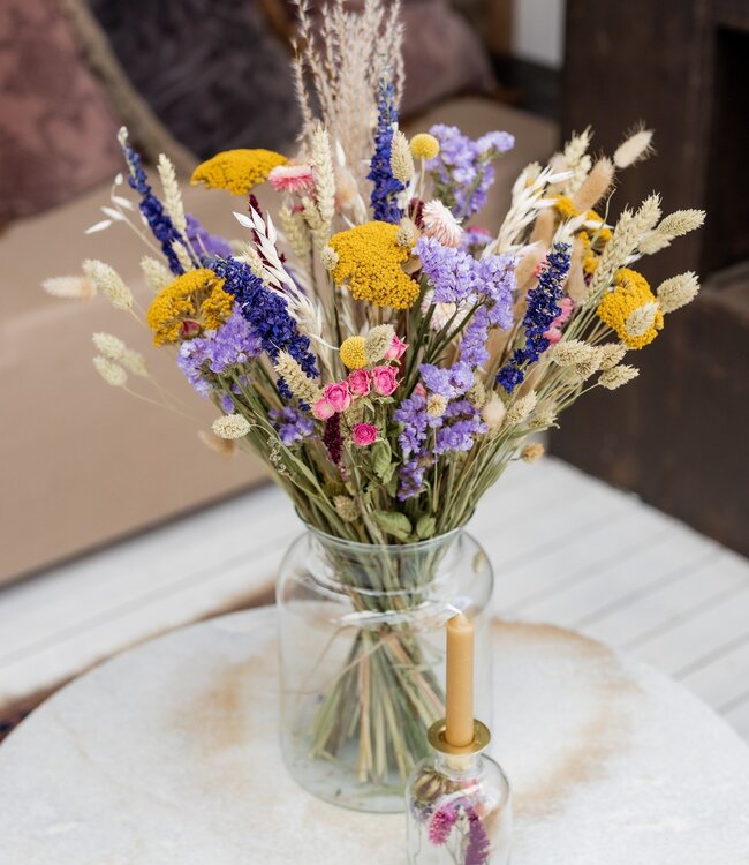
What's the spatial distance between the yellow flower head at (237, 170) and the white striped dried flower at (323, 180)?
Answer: 0.13 meters.
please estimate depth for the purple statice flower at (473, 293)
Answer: 1.73 meters.
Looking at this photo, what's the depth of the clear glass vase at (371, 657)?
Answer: 1.95 meters.
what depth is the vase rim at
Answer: 1.87 meters.
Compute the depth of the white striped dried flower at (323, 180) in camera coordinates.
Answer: 1.74 meters.
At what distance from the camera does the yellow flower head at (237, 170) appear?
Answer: 1.85 meters.
